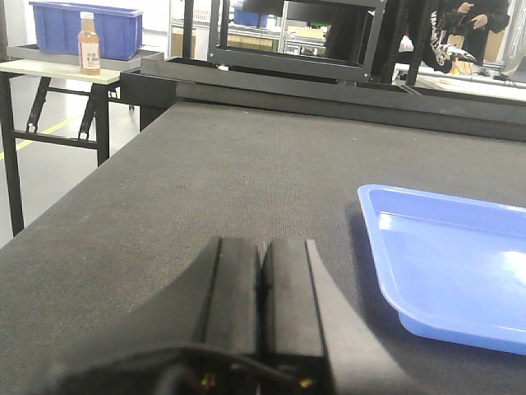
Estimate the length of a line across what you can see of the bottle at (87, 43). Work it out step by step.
Physical span ~ 5.5 cm
Endpoints: (79, 44), (98, 43)
Apparent span = sqrt((98 - 79)**2 + (44 - 43)**2) = 19 px
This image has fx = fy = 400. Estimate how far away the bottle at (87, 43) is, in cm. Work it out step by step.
Depth = focal length * physical span / apparent span = 400 * 5.5 / 19 = 115.8 cm
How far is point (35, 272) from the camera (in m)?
0.337
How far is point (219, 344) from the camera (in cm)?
6.9
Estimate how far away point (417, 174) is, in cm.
67.0
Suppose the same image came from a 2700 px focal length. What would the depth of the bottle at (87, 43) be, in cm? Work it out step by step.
Depth = focal length * physical span / apparent span = 2700 * 5.5 / 19 = 781.6 cm
